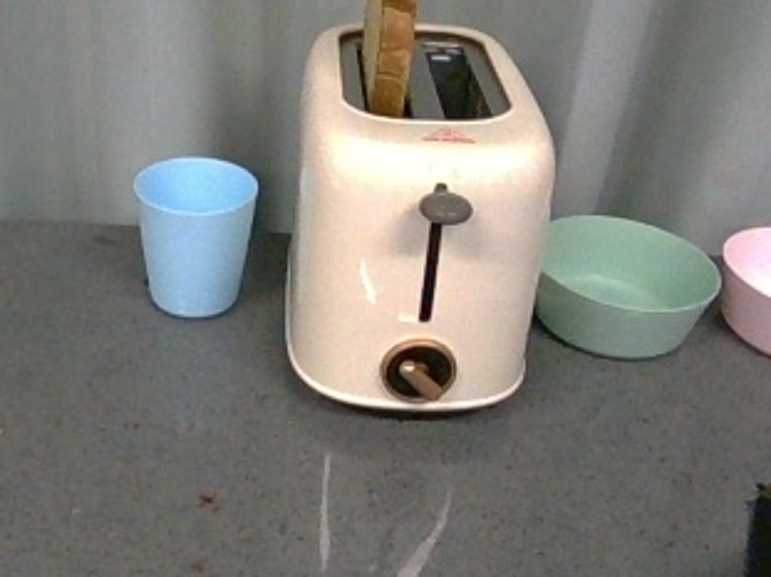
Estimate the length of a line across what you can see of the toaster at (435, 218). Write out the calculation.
Actual span ~ 13.0 cm
Edge pixels: (295, 208), (547, 227)
Span in the image = sqrt((547 - 295)**2 + (227 - 208)**2) = 253 px
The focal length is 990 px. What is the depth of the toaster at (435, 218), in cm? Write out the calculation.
Depth = focal length * actual span / span in the image = 990 * 13.0 / 253 = 50.9 cm
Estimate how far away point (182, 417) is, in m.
0.56
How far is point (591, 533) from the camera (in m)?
0.49
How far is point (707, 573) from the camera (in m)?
0.47
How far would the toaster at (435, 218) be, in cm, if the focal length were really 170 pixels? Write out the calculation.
Depth = focal length * actual span / span in the image = 170 * 13.0 / 253 = 8.7 cm
